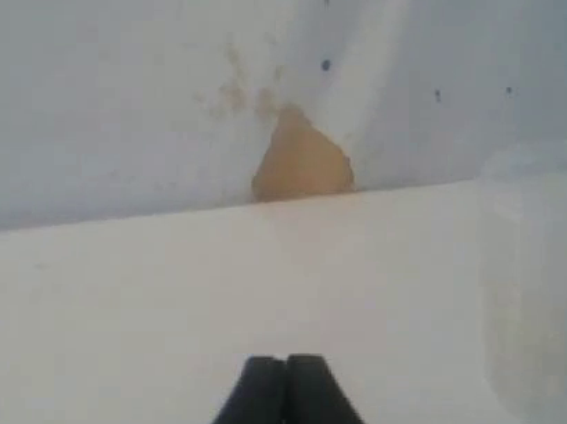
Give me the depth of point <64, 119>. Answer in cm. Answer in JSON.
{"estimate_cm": 72.9}
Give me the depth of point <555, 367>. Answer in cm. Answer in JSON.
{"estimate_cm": 37.8}
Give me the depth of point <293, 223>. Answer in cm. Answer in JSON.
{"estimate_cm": 69.4}
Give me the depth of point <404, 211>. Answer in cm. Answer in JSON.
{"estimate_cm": 69.5}
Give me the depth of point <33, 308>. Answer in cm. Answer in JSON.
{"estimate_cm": 58.5}
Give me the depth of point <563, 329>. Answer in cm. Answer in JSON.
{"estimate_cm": 36.8}
